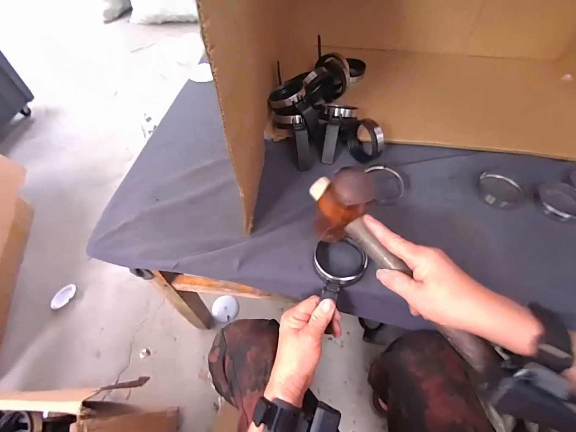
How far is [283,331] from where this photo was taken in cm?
36.6

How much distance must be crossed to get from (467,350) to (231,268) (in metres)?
0.289

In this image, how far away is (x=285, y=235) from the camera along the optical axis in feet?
1.372

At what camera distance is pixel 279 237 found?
417mm

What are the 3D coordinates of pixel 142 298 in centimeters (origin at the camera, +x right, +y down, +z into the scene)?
(-45.5, 25.8, 90.8)

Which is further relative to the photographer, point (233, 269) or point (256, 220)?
point (256, 220)

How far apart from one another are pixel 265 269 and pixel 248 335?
94mm

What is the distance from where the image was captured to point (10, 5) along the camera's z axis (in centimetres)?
124.0

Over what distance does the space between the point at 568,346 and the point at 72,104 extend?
1.854m

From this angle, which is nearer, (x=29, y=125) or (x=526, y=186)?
(x=526, y=186)

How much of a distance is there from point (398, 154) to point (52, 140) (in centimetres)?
149.2

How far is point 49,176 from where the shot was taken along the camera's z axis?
1.062 metres

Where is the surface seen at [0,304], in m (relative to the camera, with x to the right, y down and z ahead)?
(-0.744, 0.228, 0.750)

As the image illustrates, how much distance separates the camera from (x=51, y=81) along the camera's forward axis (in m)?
1.426

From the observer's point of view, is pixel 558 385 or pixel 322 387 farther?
pixel 322 387

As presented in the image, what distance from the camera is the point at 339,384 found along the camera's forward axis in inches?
28.90

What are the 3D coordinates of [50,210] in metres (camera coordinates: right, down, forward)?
(-0.872, -0.021, 1.062)

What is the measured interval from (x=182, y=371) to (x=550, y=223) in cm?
85.2

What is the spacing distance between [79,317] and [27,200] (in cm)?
47.1

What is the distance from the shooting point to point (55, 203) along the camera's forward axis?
1.085 metres

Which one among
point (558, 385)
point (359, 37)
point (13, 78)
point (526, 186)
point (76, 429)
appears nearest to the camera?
point (558, 385)

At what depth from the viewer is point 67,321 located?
842mm

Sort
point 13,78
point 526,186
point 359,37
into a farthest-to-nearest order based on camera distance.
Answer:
1. point 13,78
2. point 359,37
3. point 526,186
